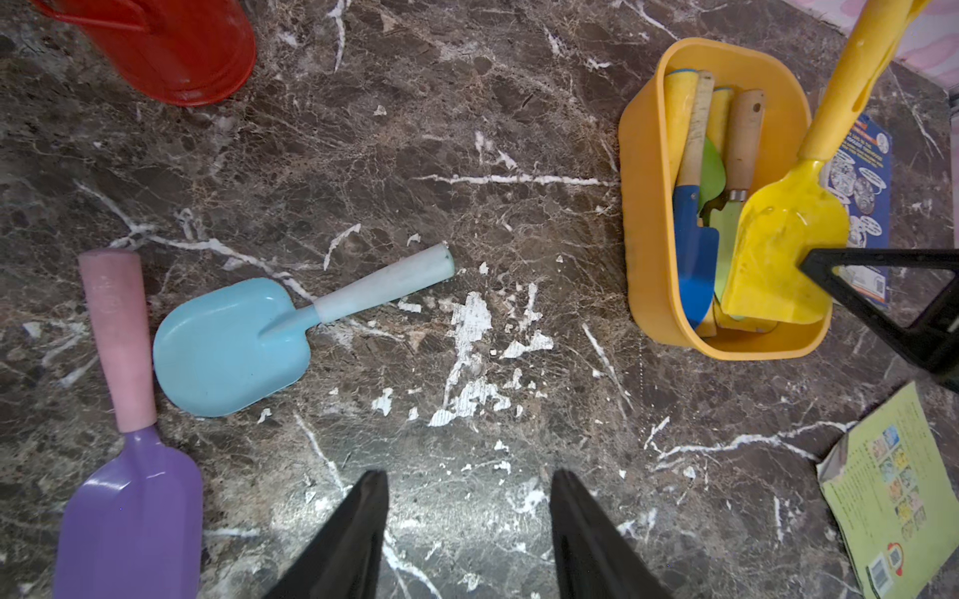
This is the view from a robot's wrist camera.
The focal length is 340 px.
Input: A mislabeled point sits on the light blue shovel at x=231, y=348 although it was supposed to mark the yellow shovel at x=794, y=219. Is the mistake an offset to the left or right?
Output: Left.
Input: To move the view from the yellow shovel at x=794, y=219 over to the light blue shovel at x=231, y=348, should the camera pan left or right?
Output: Left.
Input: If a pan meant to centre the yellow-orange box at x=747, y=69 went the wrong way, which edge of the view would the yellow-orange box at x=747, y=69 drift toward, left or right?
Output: Right.
